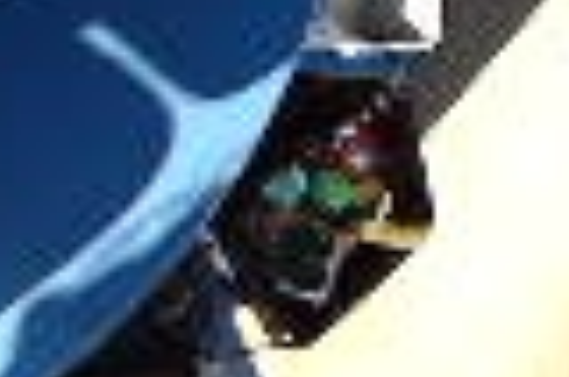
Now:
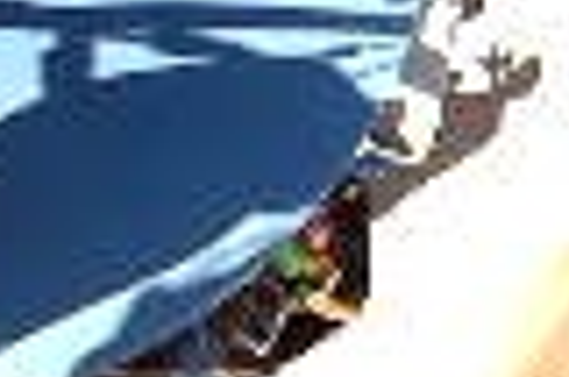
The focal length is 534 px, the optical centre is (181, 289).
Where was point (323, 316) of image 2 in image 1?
[384, 245]
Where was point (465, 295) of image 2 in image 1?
[554, 182]
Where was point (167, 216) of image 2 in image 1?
[30, 215]
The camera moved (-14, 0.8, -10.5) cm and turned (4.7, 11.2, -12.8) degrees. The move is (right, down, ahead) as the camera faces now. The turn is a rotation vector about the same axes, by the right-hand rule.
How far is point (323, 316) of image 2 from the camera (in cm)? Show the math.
Same point in image 1: (384, 245)
Lens distortion: too large to triangulate
Estimated depth ≈ 137.6 cm
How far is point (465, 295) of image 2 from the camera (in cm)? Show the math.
Same point in image 1: (554, 182)
Lens distortion: too large to triangulate
Estimated depth ≈ 256.3 cm
